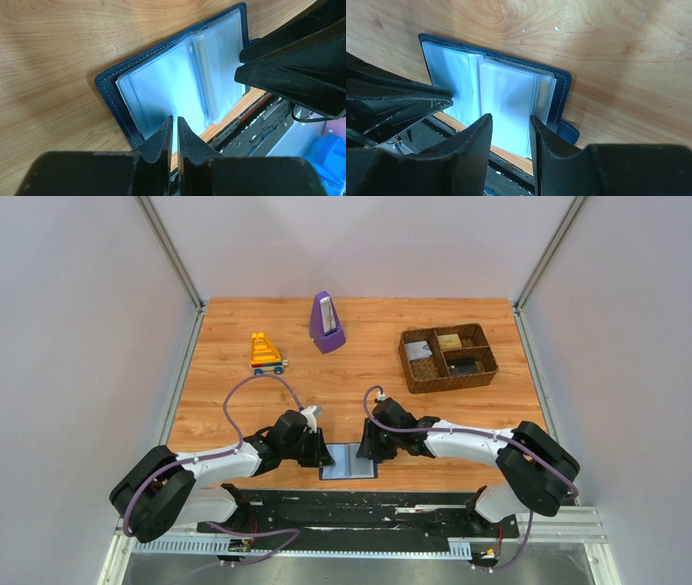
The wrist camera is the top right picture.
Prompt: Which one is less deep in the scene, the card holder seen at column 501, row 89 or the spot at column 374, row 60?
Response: card holder seen at column 501, row 89

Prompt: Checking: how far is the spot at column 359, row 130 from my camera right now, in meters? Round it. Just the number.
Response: 0.15

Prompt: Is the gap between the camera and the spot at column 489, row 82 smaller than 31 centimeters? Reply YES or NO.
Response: YES

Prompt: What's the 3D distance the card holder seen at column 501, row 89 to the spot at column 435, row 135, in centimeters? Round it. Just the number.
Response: 20

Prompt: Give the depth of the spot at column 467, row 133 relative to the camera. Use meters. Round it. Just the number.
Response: 0.10

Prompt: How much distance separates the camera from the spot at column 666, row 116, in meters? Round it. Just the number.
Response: 0.10

